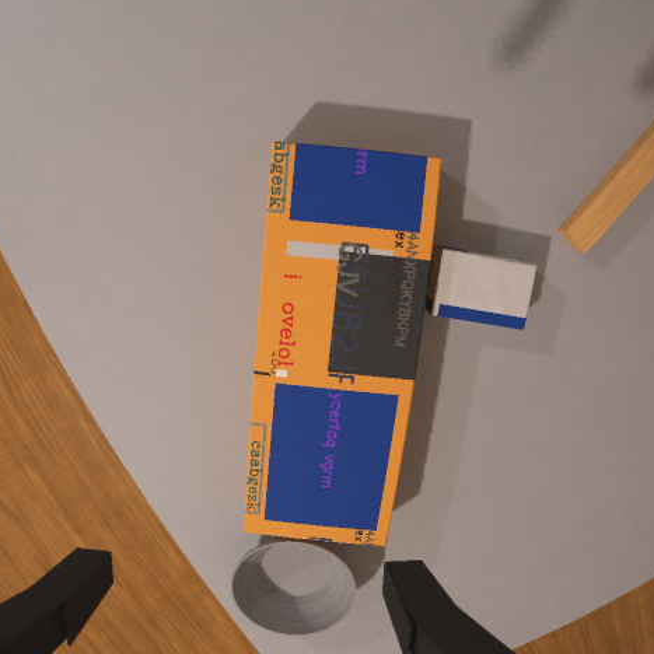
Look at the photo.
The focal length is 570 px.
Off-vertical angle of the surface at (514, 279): 90°
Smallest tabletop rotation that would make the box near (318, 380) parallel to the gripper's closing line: 86°
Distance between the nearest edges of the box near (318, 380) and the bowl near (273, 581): 0.5 cm
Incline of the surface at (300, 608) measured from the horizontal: 51°
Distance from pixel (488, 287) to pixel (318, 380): 10.5 cm
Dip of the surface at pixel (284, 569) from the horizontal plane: 0°
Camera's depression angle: 77°
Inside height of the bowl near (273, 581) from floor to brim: 2.5 cm
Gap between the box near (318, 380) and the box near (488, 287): 0.6 cm
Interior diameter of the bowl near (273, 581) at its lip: 7.8 cm
